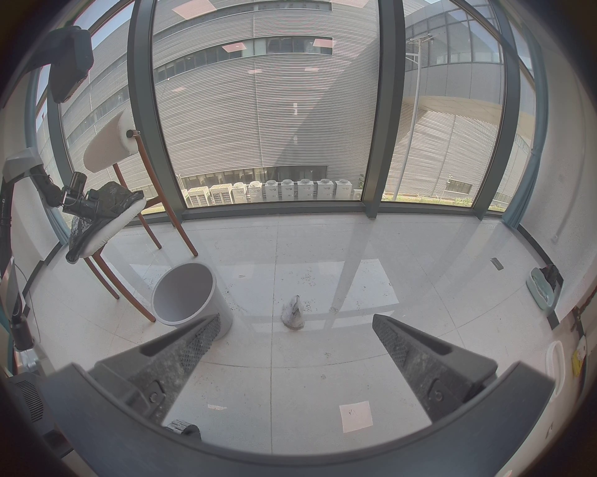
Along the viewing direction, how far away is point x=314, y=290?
68.7 centimetres

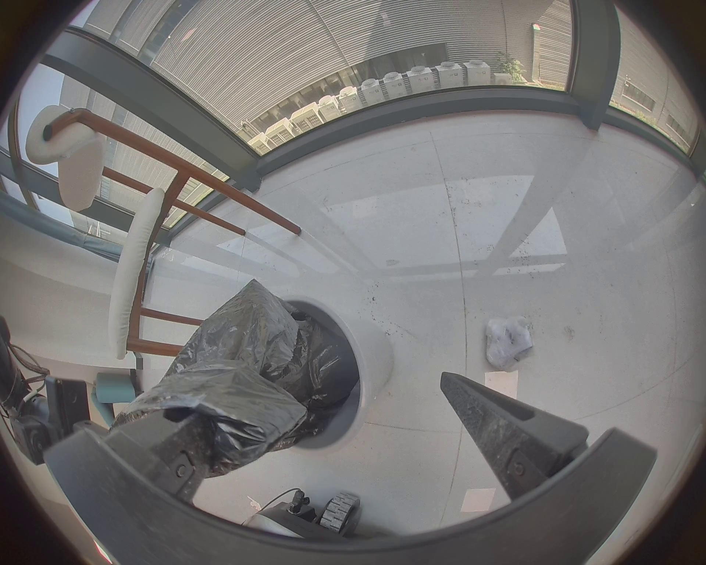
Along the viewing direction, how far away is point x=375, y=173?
54.6 centimetres

